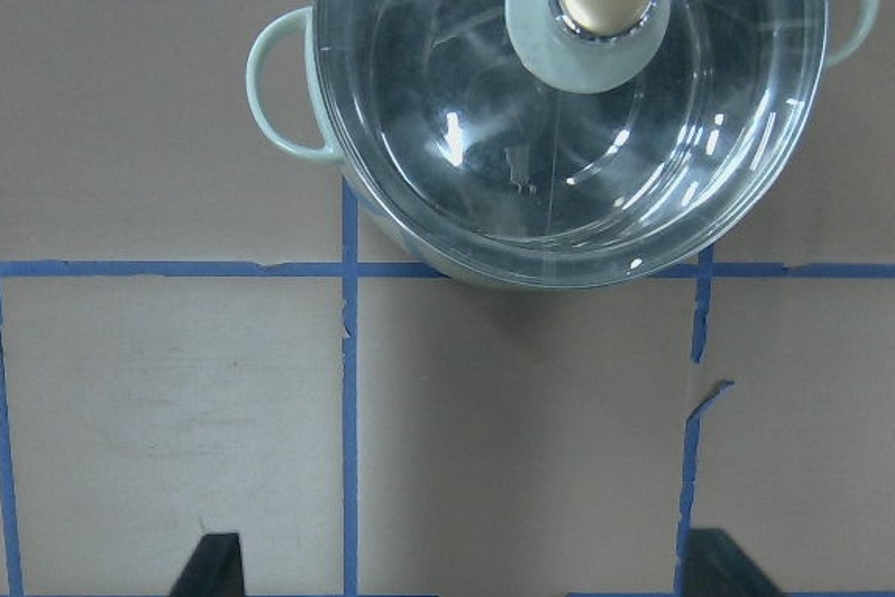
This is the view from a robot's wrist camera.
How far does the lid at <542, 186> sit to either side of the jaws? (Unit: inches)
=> 2.5 inches to the right
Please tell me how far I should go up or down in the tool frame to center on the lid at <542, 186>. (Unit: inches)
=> 3.5 inches up
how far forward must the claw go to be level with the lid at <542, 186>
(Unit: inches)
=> 12.1 inches
